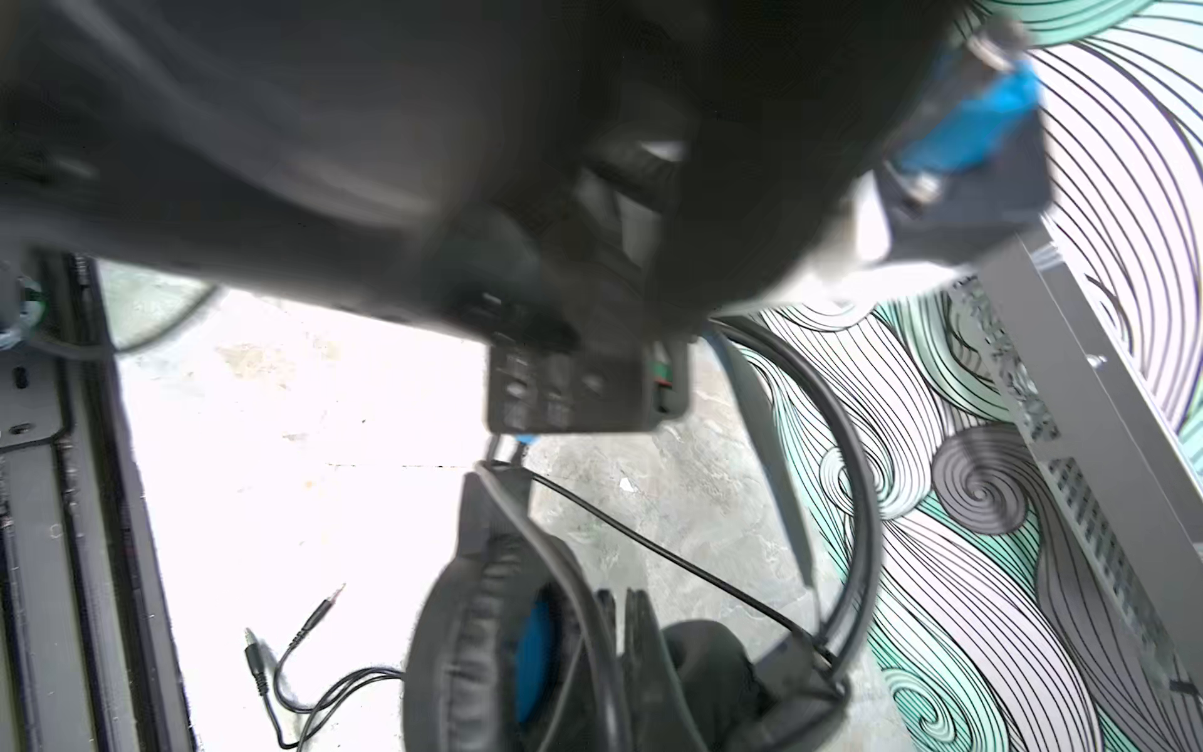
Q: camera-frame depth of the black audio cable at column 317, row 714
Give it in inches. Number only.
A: 12.8
